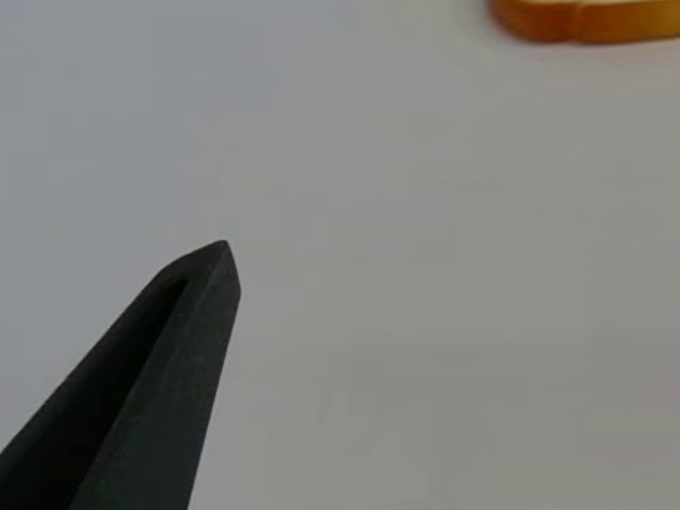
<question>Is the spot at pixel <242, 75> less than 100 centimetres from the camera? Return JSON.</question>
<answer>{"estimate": true}</answer>
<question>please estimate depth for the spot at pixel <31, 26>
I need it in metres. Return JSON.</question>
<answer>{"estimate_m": 0.505}</answer>
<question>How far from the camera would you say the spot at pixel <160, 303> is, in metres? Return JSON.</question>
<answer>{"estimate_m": 0.110}</answer>
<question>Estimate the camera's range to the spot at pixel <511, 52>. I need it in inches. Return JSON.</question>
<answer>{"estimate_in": 16.4}</answer>
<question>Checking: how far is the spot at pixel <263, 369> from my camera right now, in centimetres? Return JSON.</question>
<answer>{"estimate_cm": 27.6}</answer>
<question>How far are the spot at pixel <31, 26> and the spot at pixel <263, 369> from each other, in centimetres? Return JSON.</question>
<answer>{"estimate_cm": 30.7}</answer>
